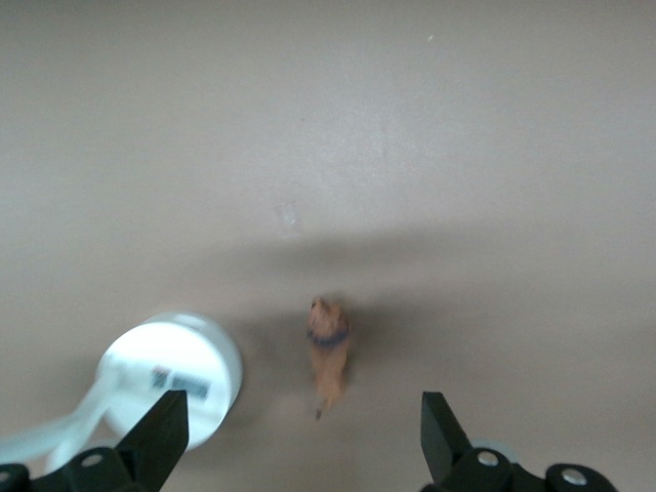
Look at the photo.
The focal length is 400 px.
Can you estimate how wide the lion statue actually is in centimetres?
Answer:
Approximately 2.9 centimeters
